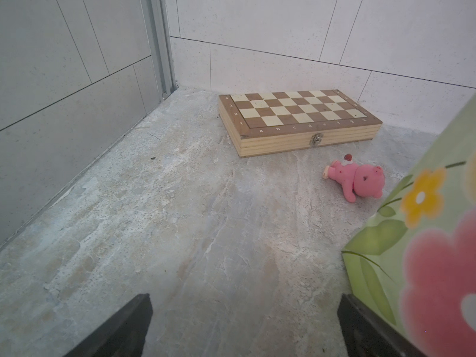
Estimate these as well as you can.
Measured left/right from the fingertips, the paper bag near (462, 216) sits 9.2 cm right.
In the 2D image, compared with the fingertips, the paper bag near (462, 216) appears higher.
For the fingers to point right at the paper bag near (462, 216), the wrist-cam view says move up.
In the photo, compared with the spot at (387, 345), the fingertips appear higher.
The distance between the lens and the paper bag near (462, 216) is 8.4 cm.
